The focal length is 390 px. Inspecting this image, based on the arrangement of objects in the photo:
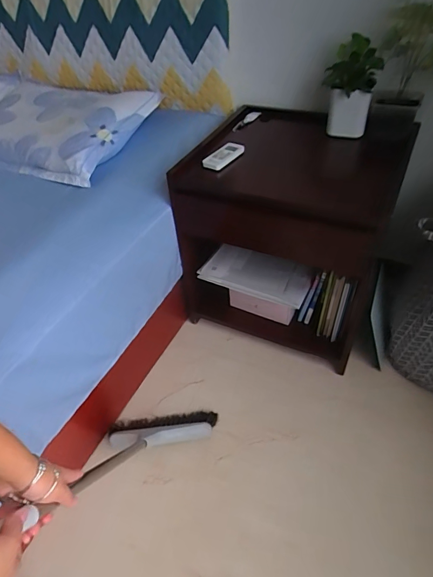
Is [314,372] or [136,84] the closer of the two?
[314,372]

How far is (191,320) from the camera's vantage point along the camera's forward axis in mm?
1360

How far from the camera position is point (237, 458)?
1063 mm

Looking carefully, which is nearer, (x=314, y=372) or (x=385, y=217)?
(x=385, y=217)

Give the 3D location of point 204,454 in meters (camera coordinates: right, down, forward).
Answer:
(-0.034, 0.460, 1.071)

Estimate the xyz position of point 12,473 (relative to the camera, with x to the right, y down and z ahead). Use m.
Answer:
(-0.226, 0.205, 0.428)

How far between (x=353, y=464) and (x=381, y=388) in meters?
0.259

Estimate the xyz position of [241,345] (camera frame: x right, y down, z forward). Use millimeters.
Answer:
(84, 191, 1297)

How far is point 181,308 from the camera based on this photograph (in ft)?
4.371

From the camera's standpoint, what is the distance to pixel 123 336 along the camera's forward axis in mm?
1084

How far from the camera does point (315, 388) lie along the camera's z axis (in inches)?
46.77

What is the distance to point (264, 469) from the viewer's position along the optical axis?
1039mm

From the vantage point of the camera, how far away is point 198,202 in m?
1.021

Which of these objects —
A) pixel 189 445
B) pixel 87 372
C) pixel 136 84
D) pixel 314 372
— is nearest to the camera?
pixel 87 372

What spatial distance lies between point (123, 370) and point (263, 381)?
428 mm

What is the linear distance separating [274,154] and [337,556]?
1139mm

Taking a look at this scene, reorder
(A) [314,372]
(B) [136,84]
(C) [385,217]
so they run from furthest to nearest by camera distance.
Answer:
(B) [136,84] → (A) [314,372] → (C) [385,217]

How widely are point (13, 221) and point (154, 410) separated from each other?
0.827 m

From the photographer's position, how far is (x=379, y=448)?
1.062m

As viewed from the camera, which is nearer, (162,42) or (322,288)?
(322,288)

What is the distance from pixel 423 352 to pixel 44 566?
3.557 feet

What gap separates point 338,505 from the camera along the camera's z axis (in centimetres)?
96.6

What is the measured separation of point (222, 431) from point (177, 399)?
16.8cm
